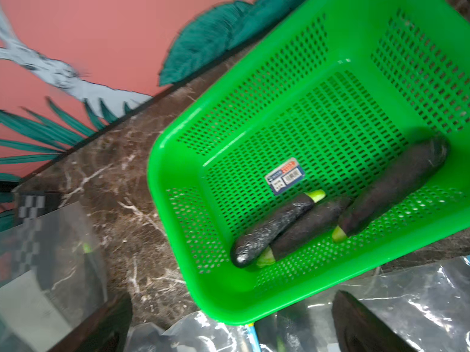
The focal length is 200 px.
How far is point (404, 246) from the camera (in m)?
0.185
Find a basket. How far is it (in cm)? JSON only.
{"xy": [182, 218], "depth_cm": 30.2}
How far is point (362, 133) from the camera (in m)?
0.287
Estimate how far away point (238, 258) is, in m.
0.295
